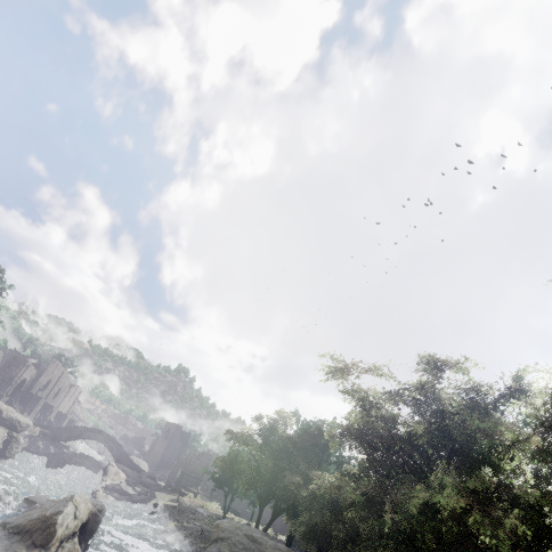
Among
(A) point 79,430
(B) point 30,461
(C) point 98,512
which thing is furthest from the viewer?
(A) point 79,430

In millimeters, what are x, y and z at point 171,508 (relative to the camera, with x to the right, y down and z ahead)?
(-11619, 25847, 38010)

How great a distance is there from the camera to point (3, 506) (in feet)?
58.1

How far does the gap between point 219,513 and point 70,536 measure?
37161mm

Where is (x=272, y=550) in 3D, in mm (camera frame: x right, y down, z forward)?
(-269, 14860, 18755)

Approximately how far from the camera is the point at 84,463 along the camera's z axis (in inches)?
2086

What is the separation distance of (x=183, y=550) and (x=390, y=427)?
1966 centimetres

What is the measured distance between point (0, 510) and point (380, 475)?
19581 mm

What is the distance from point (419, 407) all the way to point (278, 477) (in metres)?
19.5

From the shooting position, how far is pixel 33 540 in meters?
12.7

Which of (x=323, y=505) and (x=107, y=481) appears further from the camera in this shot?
(x=107, y=481)

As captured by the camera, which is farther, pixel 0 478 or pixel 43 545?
pixel 0 478

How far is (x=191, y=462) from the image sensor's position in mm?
52715

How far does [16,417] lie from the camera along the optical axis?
36.2m

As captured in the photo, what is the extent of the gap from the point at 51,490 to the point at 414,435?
103 ft

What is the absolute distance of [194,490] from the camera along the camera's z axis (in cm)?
5091

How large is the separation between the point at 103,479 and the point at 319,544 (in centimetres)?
2986

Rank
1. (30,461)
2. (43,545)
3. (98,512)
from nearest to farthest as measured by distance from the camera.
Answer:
(43,545) → (98,512) → (30,461)

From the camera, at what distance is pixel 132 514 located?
99.4 ft

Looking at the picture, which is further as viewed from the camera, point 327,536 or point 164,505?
point 164,505

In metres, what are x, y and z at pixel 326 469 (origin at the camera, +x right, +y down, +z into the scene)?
(3.89, 15.41, 28.19)

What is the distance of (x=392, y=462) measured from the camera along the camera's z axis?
15.5 metres

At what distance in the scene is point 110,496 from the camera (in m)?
35.6
